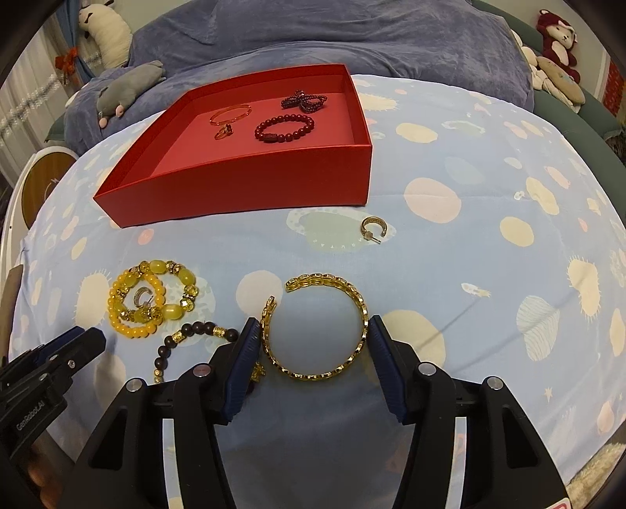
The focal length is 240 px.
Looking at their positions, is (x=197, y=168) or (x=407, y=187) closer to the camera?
(x=197, y=168)

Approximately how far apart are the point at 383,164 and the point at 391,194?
0.127ft

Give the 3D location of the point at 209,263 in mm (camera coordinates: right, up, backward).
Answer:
(-72, 0, -156)

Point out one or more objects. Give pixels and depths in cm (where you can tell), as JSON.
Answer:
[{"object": "twisted dark strand", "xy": [303, 100]}, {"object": "clear bangle", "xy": [231, 114]}, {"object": "dark red bead bracelet", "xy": [284, 127]}, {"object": "bedsheet", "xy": [450, 274], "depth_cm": 13.5}, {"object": "ring", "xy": [223, 132]}]

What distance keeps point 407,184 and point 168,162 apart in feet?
0.88

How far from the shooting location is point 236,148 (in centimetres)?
22.9

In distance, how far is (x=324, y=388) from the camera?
0.363 feet

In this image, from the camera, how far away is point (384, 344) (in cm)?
9.4

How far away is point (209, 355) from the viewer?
12.5cm

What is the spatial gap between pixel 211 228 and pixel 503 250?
0.22 m

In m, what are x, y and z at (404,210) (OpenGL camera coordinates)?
(0.065, 0.038, -0.163)

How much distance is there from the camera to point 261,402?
109mm

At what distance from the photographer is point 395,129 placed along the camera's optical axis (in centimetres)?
22.4

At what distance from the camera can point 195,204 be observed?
16.6 centimetres

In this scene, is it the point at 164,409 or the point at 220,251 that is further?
the point at 220,251

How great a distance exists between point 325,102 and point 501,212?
0.25 meters

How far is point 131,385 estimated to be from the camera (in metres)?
0.06

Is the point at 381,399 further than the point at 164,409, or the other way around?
the point at 381,399
